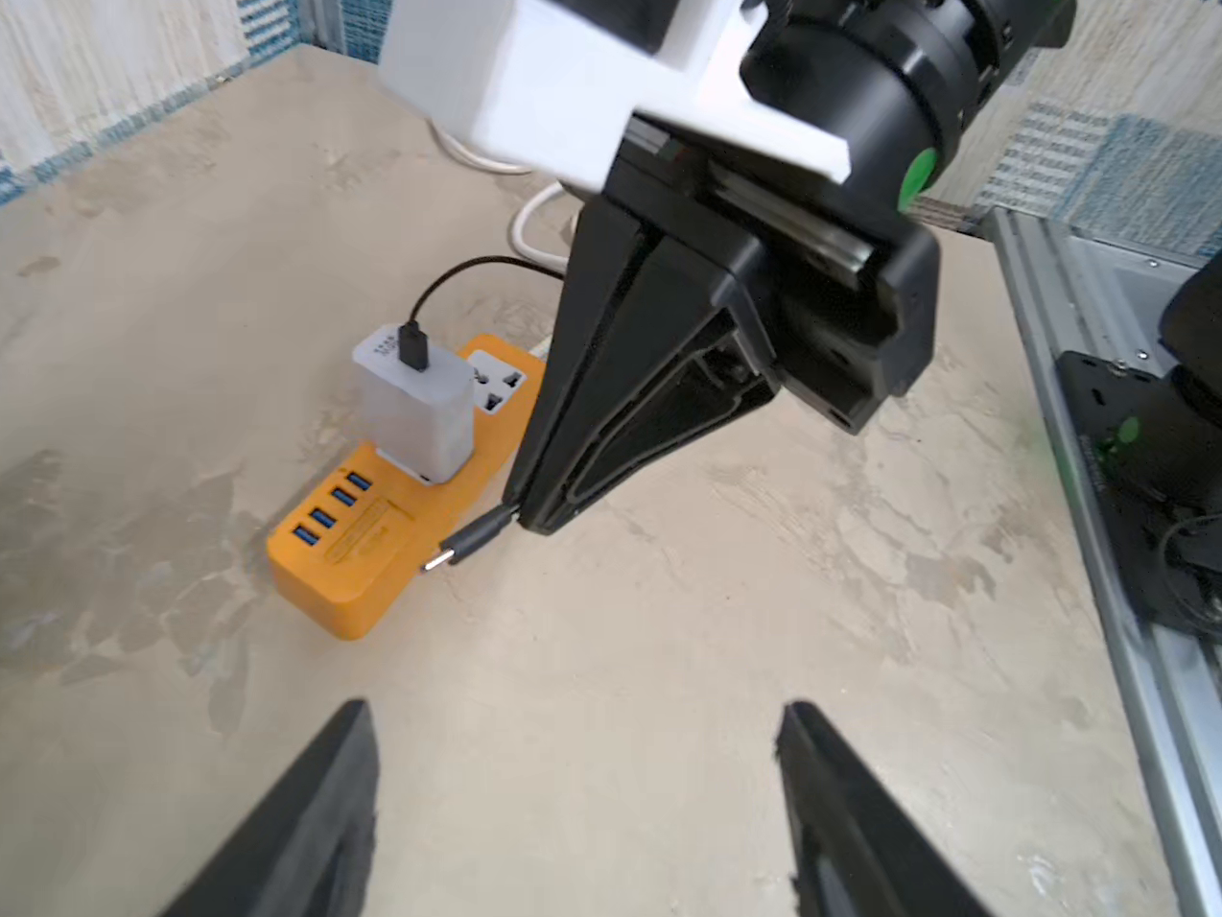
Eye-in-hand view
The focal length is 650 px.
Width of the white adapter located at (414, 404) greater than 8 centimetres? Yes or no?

no

